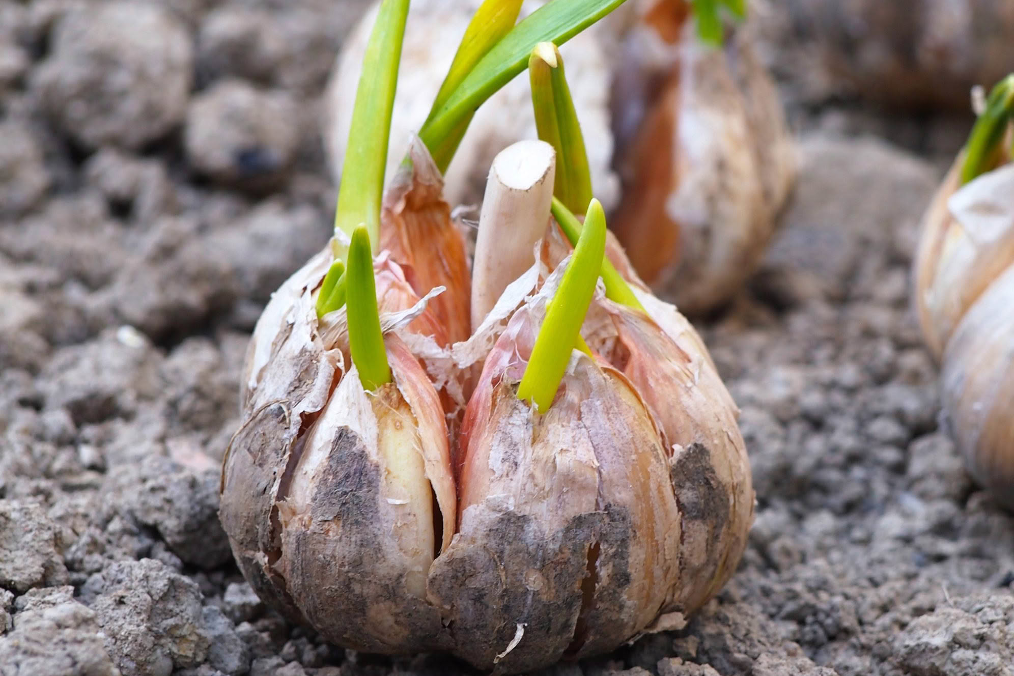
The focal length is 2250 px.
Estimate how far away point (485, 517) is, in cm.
21.4
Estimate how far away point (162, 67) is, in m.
0.32
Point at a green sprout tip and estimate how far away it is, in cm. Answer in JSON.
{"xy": [377, 95], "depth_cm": 22.7}
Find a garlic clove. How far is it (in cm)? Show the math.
Pixel: (557, 514)
Opposite edges: (541, 666), (543, 296)
Span in pixels = sqrt((543 - 541)^2 + (666 - 296)^2) = 370 px
Actual span: about 3.6 cm
Distance from the camera = focal length * actual span / span in pixels = 2250 * 3.6 / 370 = 21.9 cm
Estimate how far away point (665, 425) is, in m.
0.22
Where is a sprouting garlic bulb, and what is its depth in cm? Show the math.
Pixel: (482, 462)
Opposite edges: (244, 416), (752, 513)
Span in pixels = sqrt((752 - 244)^2 + (513 - 416)^2) = 517 px
Actual span: about 5.0 cm
Distance from the camera = focal length * actual span / span in pixels = 2250 * 5.0 / 517 = 21.8 cm
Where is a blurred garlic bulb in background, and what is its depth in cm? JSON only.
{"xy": [697, 152], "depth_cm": 29.0}
